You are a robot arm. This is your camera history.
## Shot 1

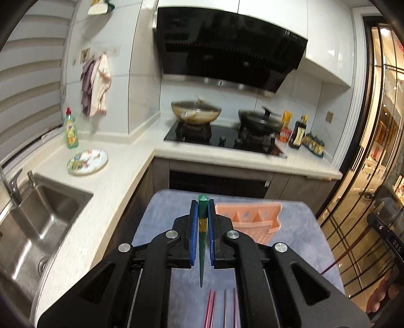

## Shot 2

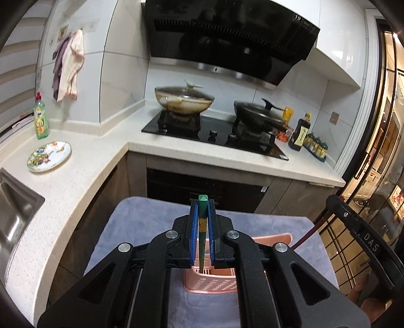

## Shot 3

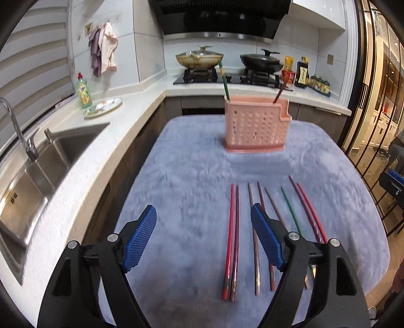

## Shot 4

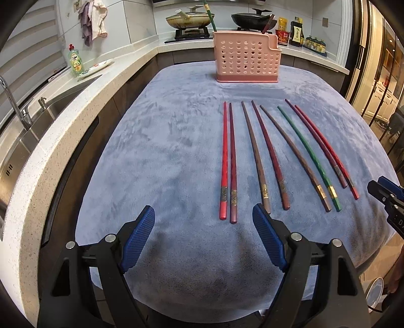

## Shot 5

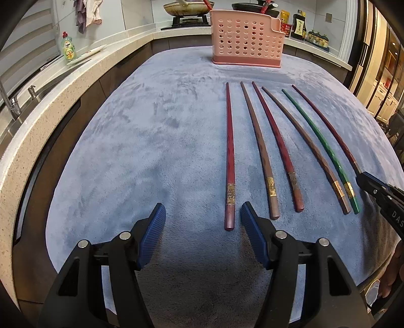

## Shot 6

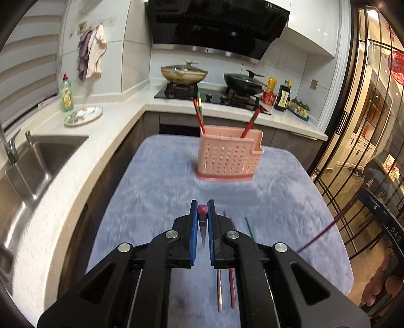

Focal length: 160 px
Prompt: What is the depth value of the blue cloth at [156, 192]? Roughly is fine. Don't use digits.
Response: forty centimetres

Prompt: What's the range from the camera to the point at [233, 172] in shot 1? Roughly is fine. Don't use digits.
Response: eighty-two centimetres

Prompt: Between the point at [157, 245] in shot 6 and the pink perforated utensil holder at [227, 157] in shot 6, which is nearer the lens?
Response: the point at [157, 245] in shot 6

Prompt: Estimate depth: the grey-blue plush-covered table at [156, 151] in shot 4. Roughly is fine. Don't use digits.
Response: twenty-four centimetres

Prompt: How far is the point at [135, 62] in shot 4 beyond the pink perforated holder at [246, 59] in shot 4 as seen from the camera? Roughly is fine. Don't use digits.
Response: eleven centimetres

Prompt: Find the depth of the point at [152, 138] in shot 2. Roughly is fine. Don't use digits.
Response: sixty-three centimetres

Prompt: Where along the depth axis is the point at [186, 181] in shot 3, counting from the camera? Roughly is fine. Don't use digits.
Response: thirty-six centimetres

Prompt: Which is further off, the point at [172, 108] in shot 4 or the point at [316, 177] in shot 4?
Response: the point at [172, 108] in shot 4

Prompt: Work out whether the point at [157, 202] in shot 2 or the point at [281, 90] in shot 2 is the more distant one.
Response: the point at [281, 90] in shot 2

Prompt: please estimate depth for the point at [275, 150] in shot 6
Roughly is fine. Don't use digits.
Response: sixty-seven centimetres

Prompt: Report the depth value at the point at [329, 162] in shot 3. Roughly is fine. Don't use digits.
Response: thirty-seven centimetres

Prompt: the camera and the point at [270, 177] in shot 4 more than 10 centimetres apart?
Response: yes

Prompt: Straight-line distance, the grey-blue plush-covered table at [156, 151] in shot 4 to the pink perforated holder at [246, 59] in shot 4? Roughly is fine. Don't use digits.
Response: thirty-two centimetres

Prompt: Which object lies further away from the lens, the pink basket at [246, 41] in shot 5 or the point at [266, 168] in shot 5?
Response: the pink basket at [246, 41] in shot 5

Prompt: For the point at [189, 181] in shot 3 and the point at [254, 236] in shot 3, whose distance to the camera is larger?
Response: the point at [189, 181] in shot 3

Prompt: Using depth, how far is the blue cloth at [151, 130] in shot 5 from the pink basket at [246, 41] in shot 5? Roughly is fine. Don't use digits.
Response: thirty-one centimetres

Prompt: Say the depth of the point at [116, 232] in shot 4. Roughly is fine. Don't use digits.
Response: sixteen centimetres

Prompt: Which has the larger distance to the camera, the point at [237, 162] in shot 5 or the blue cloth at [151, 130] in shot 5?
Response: the blue cloth at [151, 130] in shot 5

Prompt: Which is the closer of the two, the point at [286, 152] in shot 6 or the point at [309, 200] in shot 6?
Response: the point at [309, 200] in shot 6

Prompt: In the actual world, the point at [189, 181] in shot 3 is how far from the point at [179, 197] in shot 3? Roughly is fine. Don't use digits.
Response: five centimetres

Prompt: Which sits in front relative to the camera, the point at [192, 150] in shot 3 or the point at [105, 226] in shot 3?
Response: the point at [105, 226] in shot 3

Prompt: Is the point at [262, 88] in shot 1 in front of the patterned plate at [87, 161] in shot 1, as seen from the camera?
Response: no

